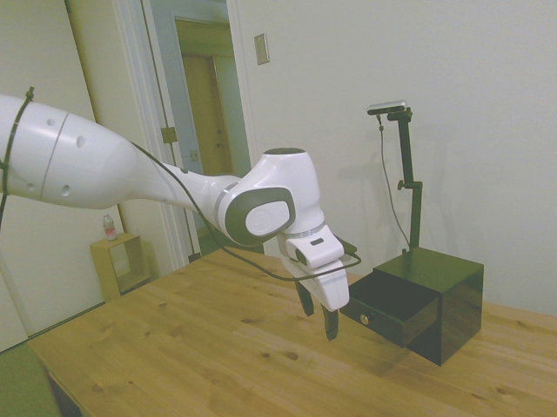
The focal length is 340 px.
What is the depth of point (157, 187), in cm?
52.8
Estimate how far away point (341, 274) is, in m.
0.531
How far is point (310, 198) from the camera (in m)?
0.538
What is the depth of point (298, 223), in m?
0.545
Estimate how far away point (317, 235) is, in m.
0.557
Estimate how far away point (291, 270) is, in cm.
66.1
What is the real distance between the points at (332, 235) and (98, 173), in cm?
34.8
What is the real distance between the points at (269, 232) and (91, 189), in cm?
23.5
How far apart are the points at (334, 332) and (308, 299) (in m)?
0.092
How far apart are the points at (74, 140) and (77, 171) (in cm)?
3.4
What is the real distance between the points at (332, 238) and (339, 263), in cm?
4.2
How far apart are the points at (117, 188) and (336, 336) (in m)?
0.444
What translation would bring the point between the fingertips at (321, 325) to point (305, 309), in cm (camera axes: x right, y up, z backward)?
-3.0, 2.2, -2.8
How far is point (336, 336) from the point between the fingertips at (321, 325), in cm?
4.8
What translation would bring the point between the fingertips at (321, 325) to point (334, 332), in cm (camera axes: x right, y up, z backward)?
1.7, 0.4, 4.9
